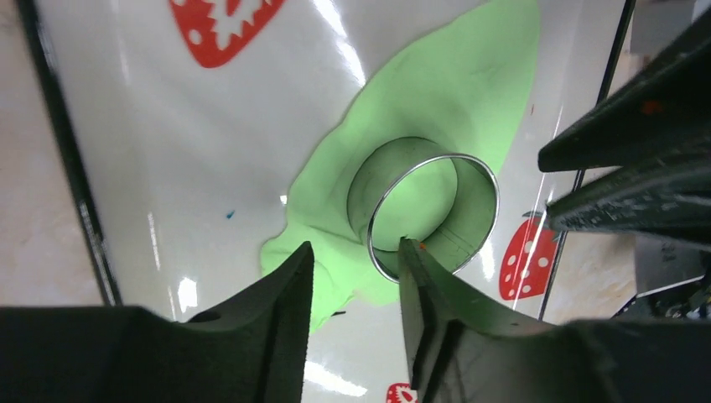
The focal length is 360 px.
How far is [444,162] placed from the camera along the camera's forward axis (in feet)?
0.654

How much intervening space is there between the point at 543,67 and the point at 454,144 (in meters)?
0.069

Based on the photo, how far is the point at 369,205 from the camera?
163 millimetres

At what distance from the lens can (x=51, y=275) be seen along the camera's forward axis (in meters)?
0.148

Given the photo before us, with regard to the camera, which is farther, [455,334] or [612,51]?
[612,51]

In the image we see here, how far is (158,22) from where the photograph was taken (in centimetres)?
12.9

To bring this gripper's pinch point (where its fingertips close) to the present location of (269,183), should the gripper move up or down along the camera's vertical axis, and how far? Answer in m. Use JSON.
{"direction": "up", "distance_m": 0.028}

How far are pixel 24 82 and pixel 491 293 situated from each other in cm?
27.4

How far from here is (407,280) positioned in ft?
0.441

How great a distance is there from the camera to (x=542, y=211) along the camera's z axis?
0.250 metres

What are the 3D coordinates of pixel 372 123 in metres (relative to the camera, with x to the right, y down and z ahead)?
(0.005, -0.037, 0.174)

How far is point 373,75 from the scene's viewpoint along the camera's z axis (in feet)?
0.546

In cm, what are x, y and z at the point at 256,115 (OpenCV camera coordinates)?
(-4.5, -3.7, 15.4)

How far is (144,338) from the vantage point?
3.5 centimetres

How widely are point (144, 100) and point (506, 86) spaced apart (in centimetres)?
17.4

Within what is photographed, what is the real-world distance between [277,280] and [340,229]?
0.298 feet

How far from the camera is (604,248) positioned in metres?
0.304

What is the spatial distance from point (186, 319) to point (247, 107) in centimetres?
10.7

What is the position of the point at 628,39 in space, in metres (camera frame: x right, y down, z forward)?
(0.165, -0.100, 0.221)

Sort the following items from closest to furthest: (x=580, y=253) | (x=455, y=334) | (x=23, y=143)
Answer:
(x=455, y=334)
(x=23, y=143)
(x=580, y=253)

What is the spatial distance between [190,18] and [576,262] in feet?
1.022

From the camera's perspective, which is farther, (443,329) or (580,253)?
(580,253)

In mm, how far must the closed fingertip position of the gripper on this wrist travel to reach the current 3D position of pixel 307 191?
44

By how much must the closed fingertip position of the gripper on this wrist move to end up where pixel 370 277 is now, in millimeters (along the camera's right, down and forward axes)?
(5, 25, 62)

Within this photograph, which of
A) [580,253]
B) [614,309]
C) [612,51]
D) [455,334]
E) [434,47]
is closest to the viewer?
[455,334]

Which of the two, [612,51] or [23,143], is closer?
[23,143]

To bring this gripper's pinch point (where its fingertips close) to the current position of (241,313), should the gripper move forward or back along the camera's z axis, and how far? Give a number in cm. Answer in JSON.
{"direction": "back", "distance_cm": 7.4}
